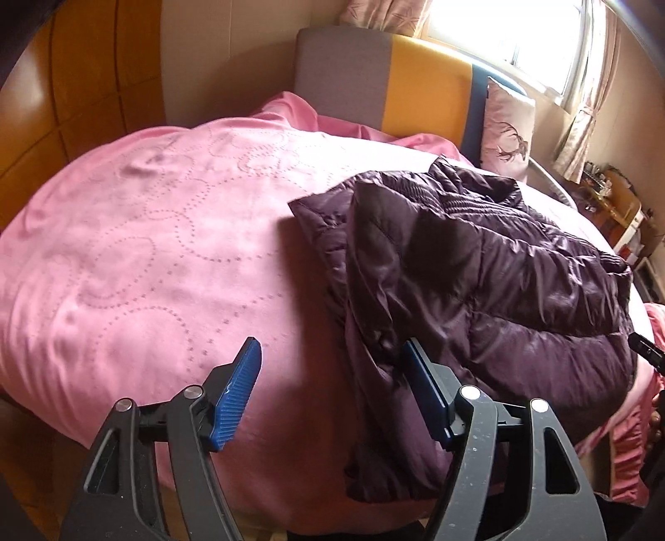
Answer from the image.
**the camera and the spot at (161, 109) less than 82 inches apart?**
yes

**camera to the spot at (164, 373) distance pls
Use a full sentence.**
The distance from the camera to the spot at (164, 373) is 5.6 inches.

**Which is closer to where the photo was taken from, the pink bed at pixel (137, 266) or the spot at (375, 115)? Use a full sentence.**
The nearer to the camera, of the pink bed at pixel (137, 266) and the spot at (375, 115), is the pink bed at pixel (137, 266).

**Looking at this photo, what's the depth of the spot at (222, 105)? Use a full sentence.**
In this image, the depth of the spot at (222, 105) is roughly 41.0 inches.

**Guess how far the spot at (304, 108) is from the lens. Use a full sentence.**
In camera coordinates, the spot at (304, 108) has a depth of 31.2 inches.

